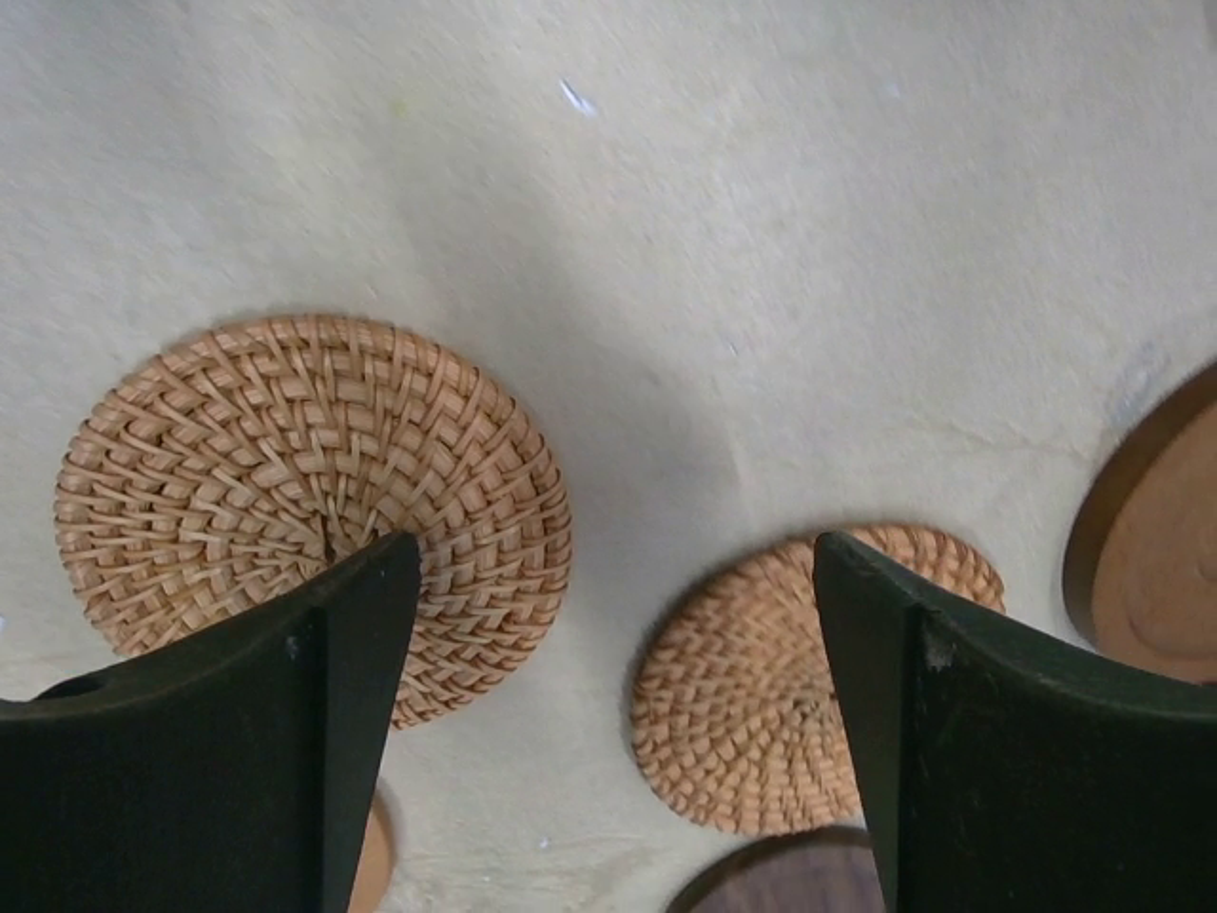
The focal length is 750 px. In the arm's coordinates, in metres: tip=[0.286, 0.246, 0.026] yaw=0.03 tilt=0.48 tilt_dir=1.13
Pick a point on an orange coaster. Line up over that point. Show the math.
Orange coaster: pixel (1143, 543)
Where the gripper would land: (598, 505)
Gap right in the image ≈ 0.145 m
Gap up in the image ≈ -0.025 m
Image right, in the arm's axes = (cos(yaw), sin(yaw)) = (cos(0.03), sin(0.03)) = (1.000, 0.030)
Image up, in the arm's axes = (-sin(yaw), cos(yaw)) = (-0.030, 1.000)
Move = gap right · image right + gap up · image up = 0.145 · (1.000, 0.030) + (-0.025) · (-0.030, 1.000) = (0.146, -0.021) m
Target = tip + move = (0.286, 0.246) + (0.146, -0.021) = (0.432, 0.225) m
Distance to move = √(0.146² + (-0.021)²) = 0.148 m
Lined up already (within 0.02 m)? 0.148 ≥ 0.02, so no
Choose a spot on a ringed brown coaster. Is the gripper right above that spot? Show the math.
Ringed brown coaster: pixel (269, 446)
Where the gripper would land: (598, 505)
Gap right in the image ≈ -0.061 m
Gap up in the image ≈ 0.025 m
Image right, in the arm's axes = (cos(yaw), sin(yaw)) = (cos(0.03), sin(0.03)) = (1.000, 0.030)
Image up, in the arm's axes = (-sin(yaw), cos(yaw)) = (-0.030, 1.000)
Move = gap right · image right + gap up · image up = -0.061 · (1.000, 0.030) + 0.025 · (-0.030, 1.000) = (-0.062, 0.023) m
Target = tip + move = (0.286, 0.246) + (-0.062, 0.023) = (0.224, 0.269) m
Distance to move = √((-0.062)² + 0.023²) = 0.066 m
Lined up (within 0.02 m)? 0.066 ≥ 0.02, so no
